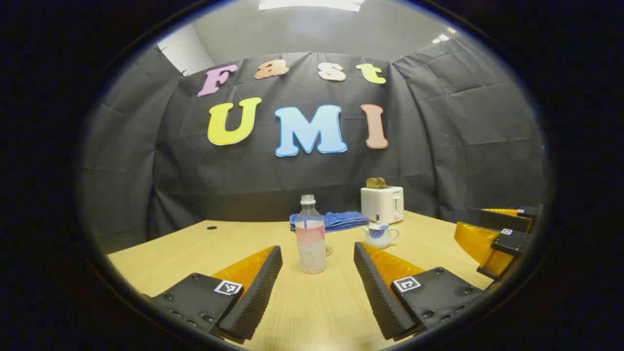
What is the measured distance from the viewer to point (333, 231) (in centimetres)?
52.6

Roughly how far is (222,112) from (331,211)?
0.766 meters

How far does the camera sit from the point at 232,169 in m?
0.636

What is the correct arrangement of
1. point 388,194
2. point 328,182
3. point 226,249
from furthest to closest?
point 328,182 → point 388,194 → point 226,249

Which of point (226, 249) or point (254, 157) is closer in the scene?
point (226, 249)

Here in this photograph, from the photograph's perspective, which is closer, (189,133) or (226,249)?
(226,249)

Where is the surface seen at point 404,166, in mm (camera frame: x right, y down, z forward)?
(470, -74, 692)

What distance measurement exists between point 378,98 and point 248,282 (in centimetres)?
92.3

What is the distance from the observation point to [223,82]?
24.98 inches

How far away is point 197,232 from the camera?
454 mm

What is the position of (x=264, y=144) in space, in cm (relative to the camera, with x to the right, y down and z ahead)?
(-20.7, -17.3, 64.3)

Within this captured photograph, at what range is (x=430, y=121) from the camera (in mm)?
693

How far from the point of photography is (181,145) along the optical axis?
62.0cm

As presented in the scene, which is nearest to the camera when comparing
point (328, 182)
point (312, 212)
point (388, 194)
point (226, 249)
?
point (312, 212)

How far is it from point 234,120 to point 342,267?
30.93 inches

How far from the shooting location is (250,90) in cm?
64.1

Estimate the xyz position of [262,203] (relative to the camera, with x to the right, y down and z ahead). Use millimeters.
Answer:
(-218, 120, 650)

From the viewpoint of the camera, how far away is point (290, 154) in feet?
2.116

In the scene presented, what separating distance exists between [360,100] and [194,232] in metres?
1.020

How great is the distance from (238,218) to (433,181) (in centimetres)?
105.1

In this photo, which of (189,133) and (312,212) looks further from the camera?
(189,133)

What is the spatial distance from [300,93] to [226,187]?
616 millimetres

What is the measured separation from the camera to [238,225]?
1.929 feet
